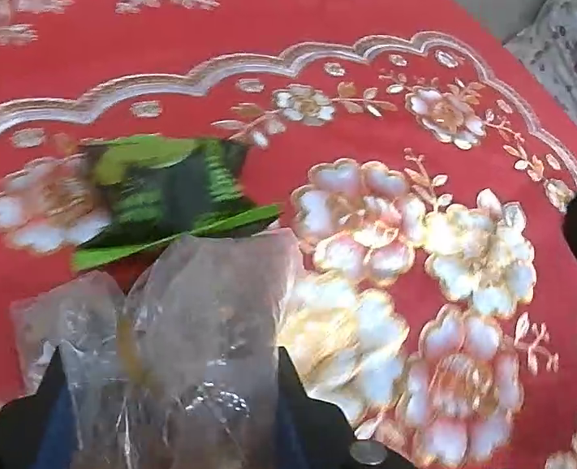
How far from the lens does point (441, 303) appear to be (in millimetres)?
186

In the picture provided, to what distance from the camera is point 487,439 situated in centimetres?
16.0

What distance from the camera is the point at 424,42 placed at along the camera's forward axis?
0.30 meters

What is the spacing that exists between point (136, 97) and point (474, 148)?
6.72 inches

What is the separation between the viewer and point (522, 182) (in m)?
0.24

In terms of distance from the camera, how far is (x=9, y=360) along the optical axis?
125mm

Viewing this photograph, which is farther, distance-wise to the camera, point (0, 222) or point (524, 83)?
point (524, 83)

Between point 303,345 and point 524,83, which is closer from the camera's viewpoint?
point 303,345

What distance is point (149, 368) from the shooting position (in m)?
0.11

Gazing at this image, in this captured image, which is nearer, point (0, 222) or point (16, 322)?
point (16, 322)

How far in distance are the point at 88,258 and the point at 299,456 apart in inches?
3.31

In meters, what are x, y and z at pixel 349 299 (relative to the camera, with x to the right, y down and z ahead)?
(0.022, 0.022, 0.175)

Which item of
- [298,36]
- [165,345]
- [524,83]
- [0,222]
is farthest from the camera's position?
[524,83]

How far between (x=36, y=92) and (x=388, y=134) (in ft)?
0.53

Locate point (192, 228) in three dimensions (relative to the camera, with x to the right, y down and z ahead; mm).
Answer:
(-27, -2, 141)

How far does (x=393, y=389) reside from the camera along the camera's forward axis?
160 millimetres

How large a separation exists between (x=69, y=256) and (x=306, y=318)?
8.1cm

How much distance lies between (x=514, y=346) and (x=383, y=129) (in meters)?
0.12

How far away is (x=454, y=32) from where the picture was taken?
12.72 inches

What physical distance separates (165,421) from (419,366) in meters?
0.10

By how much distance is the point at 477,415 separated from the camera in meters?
0.16

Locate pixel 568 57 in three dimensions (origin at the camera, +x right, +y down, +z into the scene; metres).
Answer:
(0.635, -0.368, 0.919)

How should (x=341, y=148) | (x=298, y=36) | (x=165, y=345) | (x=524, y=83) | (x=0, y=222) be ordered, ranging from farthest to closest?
(x=524, y=83) → (x=298, y=36) → (x=341, y=148) → (x=0, y=222) → (x=165, y=345)
